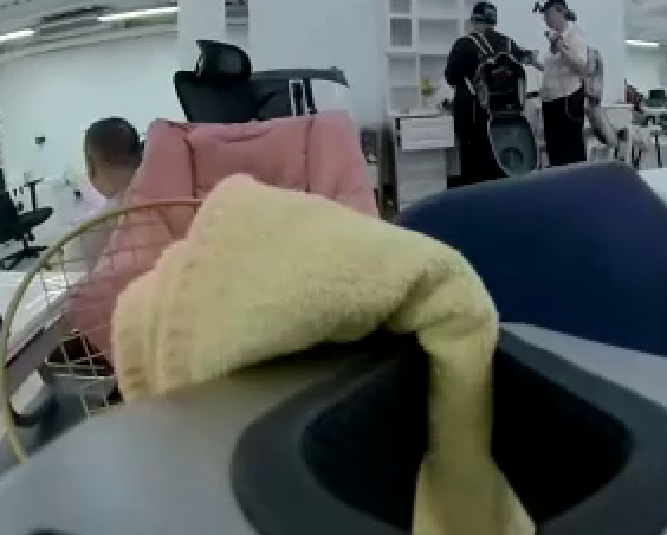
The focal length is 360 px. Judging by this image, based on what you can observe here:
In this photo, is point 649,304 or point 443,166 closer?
point 649,304

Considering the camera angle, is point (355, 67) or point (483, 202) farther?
point (355, 67)

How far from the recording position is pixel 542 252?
0.253 meters

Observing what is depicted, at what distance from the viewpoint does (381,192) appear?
8.908 ft

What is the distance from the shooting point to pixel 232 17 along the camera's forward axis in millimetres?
4371

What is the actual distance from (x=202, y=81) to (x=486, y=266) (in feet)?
4.671

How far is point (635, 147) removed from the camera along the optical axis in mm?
2654

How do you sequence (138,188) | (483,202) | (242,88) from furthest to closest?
(242,88)
(138,188)
(483,202)

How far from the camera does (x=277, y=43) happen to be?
265.1 centimetres

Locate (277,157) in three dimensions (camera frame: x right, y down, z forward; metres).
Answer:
(-0.178, -0.321, 1.080)

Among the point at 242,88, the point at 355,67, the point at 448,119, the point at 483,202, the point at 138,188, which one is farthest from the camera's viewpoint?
the point at 355,67

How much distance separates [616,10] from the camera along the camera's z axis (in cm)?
240.8

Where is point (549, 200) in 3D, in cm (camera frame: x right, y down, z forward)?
(17.5, -4.8, 25.3)

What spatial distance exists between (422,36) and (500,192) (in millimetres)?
2978

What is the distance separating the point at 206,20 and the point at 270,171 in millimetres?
1542

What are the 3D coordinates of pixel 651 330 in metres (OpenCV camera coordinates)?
(0.295, 0.085, 0.269)

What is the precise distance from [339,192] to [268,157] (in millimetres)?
263

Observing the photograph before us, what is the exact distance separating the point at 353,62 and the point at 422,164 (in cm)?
106.5

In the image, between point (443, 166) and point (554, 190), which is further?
point (443, 166)

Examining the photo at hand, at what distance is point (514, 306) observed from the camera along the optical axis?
0.252 metres

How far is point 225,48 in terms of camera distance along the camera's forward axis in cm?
136.4

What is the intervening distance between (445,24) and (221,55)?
2141 mm

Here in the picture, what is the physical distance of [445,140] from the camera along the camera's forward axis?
7.568 ft
